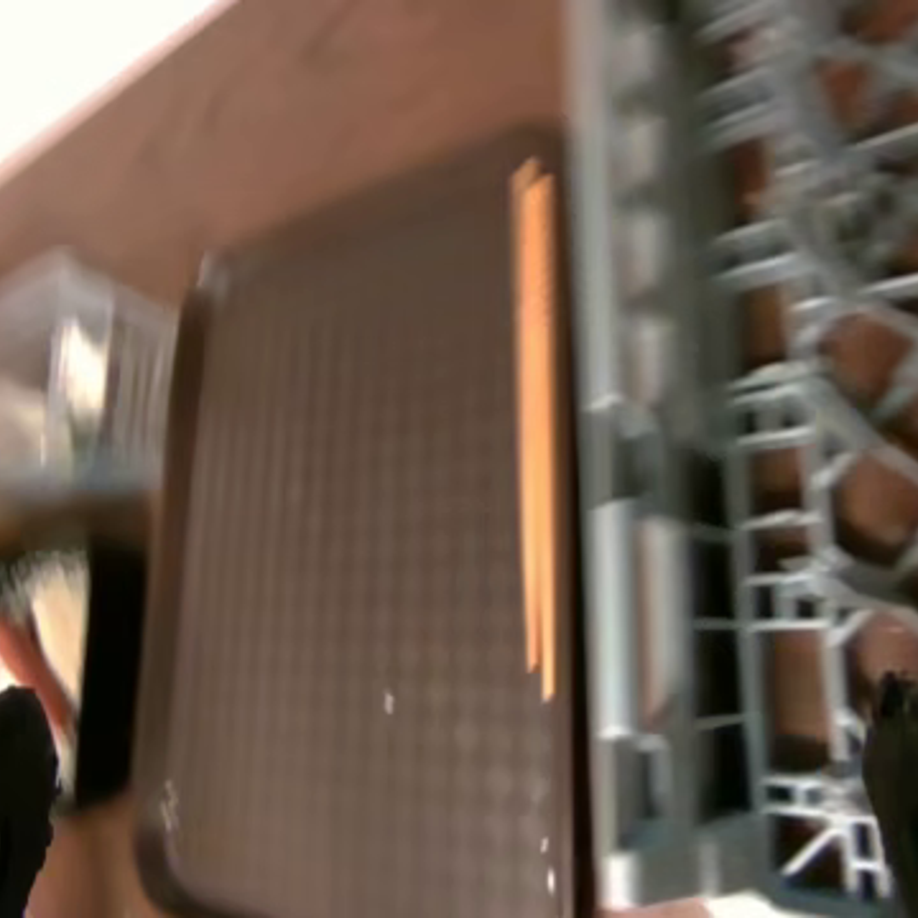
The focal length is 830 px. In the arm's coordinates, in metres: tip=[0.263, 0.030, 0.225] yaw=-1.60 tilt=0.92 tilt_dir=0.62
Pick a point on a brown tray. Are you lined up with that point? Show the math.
Brown tray: pixel (350, 564)
Where the gripper would land if lowered straight down: (883, 704)
Offset right in the picture: about -0.249 m
Offset up in the picture: about 0.065 m
Picture right, in the arm's axes = (cos(yaw), sin(yaw)) = (cos(-1.60), sin(-1.60)) = (-0.029, -1.000)
Picture up, in the arm's axes = (-sin(yaw), cos(yaw)) = (1.000, -0.029)
Move = offset right * picture right + offset up * picture up = -0.249 * (-0.029, -1.000) + 0.065 * (1.000, -0.029) = (0.072, 0.247) m
Goal = tip + move = (0.263, 0.030) + (0.072, 0.247) = (0.335, 0.277) m
Length of the move = sqrt(0.072^2 + 0.247^2) = 0.257 m
Lined up (within 0.02 m)? 0.257 >= 0.02, so no
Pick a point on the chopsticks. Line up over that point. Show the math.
Chopsticks: pixel (531, 434)
Where the gripper would land if lowered straight down: (883, 704)
Offset right in the picture: about -0.133 m
Offset up in the picture: about 0.115 m
Picture right, in the arm's axes = (cos(yaw), sin(yaw)) = (cos(-1.60), sin(-1.60)) = (-0.029, -1.000)
Picture up, in the arm's axes = (-sin(yaw), cos(yaw)) = (1.000, -0.029)
Move = offset right * picture right + offset up * picture up = -0.133 * (-0.029, -1.000) + 0.115 * (1.000, -0.029) = (0.119, 0.130) m
Goal = tip + move = (0.263, 0.030) + (0.119, 0.130) = (0.382, 0.160) m
Length of the move = sqrt(0.119^2 + 0.130^2) = 0.176 m
Lined up before the move (within 0.02 m)? 0.176 >= 0.02, so no
